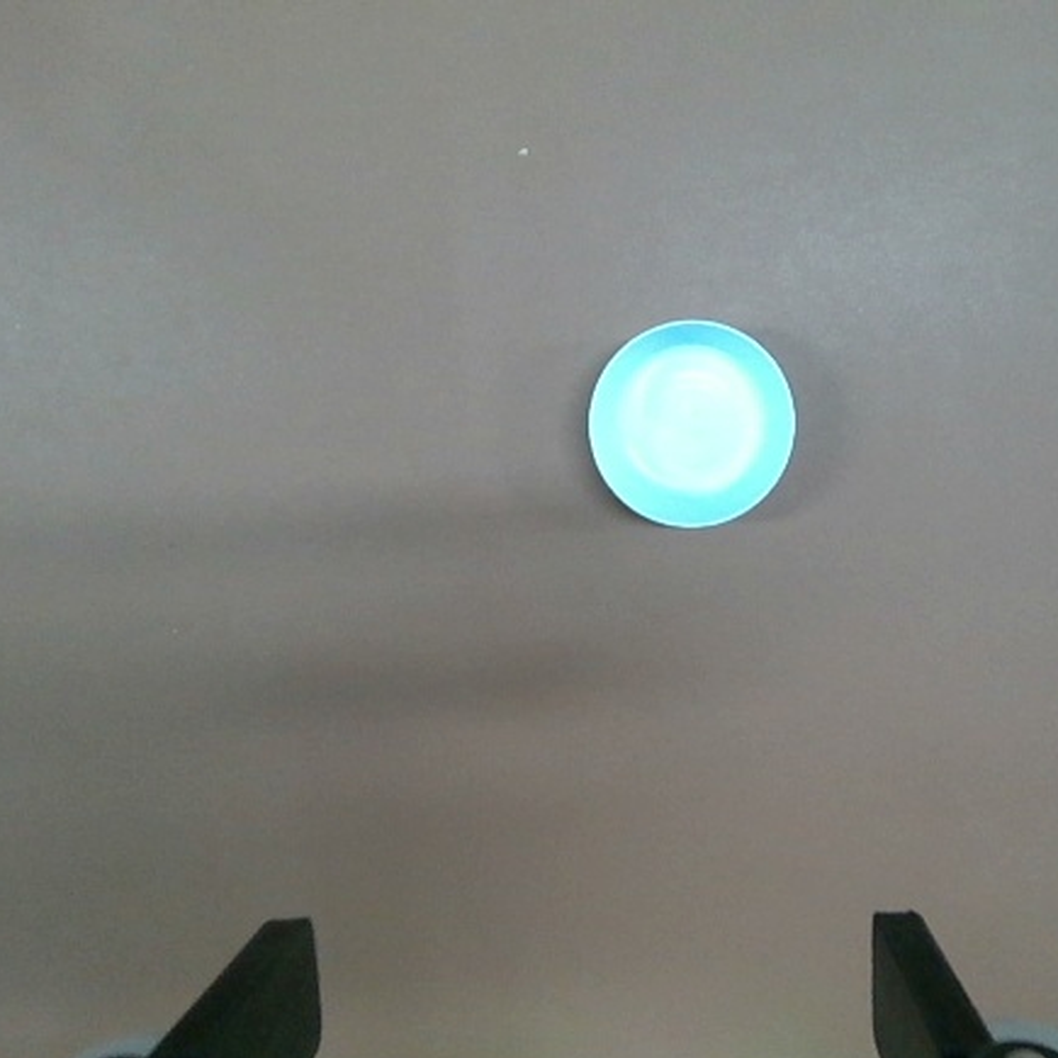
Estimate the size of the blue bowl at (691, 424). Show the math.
Actual span ~ 12.4 cm
Opposite edges: (589, 424), (794, 424)
Apparent span = 794 - 589 = 205 px
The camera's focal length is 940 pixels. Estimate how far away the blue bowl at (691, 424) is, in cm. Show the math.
Depth = focal length * actual span / apparent span = 940 * 12.4 / 205 = 56.9 cm
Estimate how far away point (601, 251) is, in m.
0.570
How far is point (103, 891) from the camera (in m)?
0.686
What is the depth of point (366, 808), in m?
0.662
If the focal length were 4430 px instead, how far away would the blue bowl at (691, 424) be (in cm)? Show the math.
Depth = focal length * actual span / apparent span = 4430 * 12.4 / 205 = 268.0 cm
